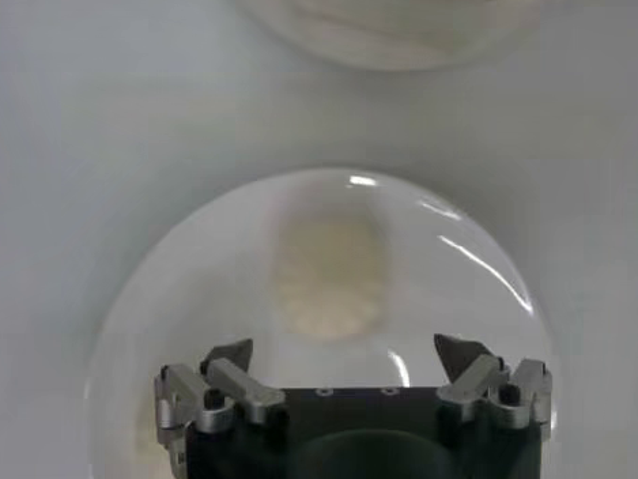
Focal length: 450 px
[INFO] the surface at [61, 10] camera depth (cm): 30.8
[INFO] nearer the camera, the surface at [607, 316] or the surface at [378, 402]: surface at [378, 402]
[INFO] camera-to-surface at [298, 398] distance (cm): 16.0
